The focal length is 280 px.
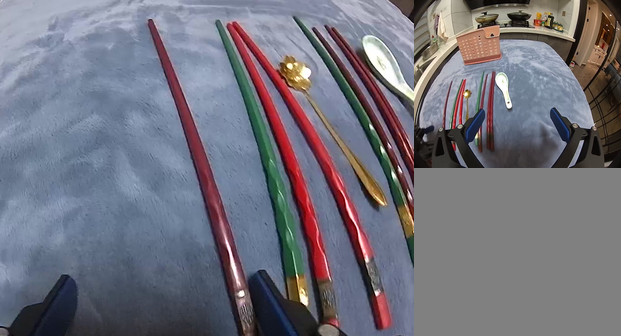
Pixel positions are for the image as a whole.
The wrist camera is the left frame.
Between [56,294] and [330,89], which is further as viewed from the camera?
[330,89]

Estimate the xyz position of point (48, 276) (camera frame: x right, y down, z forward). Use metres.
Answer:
(-0.069, 0.047, 0.103)

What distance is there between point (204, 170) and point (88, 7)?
0.208 m

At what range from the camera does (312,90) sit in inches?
7.48

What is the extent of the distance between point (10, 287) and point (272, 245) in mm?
124

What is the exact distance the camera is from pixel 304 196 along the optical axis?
138 millimetres

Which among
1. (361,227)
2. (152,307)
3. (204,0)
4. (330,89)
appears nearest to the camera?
(152,307)

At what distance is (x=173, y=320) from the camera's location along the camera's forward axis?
10.2cm

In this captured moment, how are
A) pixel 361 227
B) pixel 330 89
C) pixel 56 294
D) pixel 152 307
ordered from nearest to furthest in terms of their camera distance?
pixel 56 294 → pixel 152 307 → pixel 361 227 → pixel 330 89

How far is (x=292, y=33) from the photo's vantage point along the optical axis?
231 mm

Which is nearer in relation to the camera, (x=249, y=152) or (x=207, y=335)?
(x=207, y=335)

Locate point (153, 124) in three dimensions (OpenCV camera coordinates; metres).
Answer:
(-0.029, -0.024, 0.150)

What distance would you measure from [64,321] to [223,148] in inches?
4.41

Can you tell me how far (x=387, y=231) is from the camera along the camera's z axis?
0.140 m

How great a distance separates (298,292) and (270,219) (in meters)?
0.038

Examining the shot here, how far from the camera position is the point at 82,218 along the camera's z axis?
0.390 feet

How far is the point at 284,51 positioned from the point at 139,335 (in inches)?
8.54

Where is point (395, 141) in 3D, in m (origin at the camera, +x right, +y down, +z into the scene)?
(0.146, -0.024, 0.181)

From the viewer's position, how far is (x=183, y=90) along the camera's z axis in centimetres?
16.7

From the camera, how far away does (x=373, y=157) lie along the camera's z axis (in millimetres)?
167

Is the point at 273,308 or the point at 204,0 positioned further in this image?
the point at 204,0

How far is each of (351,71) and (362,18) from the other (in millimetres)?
156

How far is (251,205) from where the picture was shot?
0.135m
